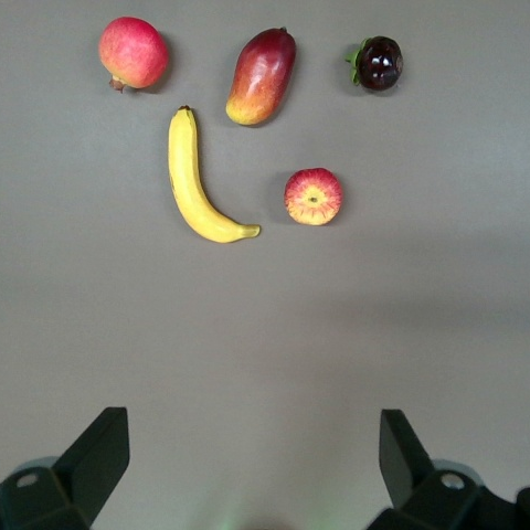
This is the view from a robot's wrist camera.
[request] Would it be wrong to deny that the apple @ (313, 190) is to the right of the banana, from the camera's perspective?
[reply] yes
[request] If the arm must stay on the far side of the apple from the banana, which side of the apple should it be on, right or left?
[reply] right
